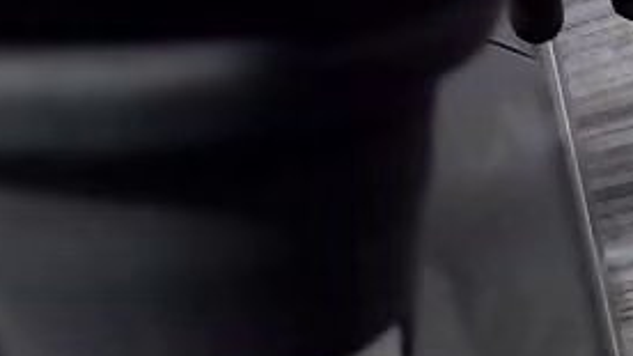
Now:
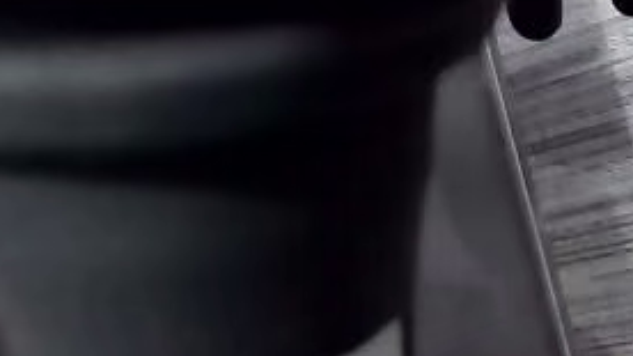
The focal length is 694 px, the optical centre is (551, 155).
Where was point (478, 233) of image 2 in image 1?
[543, 276]
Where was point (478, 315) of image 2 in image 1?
out of view
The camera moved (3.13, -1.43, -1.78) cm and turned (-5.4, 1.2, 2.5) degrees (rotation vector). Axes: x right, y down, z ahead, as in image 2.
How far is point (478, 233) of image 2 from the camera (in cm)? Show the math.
Same point in image 1: (543, 276)
Lens distortion: small
With the camera's turn undone = (543, 276) rotated by (5.4, -1.2, -2.5) degrees = (532, 210)
Shift in x = 532 - 478 = 54 px
Pixels from centre = 532 - 551 = -19 px
Depth = (focal length * move right - pixels from centre * move ahead) / shift = (694 * 3.13 - (-19) * (-1.78)) / 54 = (2172.22 - 33.82) / 54 = 2138.4 / 54 = 39.6 cm
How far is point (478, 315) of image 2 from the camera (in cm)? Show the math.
Same point in image 1: out of view, so can't triangulate
Depth by eye ≈ 37.1 cm
